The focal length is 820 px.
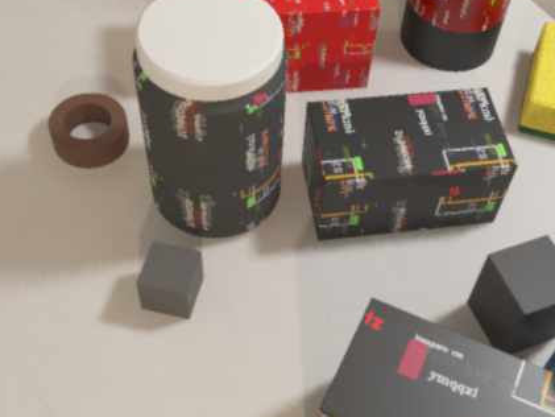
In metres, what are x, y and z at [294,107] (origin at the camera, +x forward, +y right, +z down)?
(0.605, 0.013, -0.074)

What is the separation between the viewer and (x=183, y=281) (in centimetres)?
48.0

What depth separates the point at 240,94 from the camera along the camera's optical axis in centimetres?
43.2

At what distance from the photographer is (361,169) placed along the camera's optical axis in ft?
1.618

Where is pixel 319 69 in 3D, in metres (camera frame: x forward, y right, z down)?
(0.596, 0.031, -0.100)

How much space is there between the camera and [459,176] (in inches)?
19.67

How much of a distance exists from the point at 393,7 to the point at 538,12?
12.0 cm

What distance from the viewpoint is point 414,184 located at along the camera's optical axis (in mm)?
499

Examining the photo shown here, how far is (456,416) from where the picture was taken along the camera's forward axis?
0.379 m

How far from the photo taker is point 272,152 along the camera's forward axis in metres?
0.488

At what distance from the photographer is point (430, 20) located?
1.977 feet
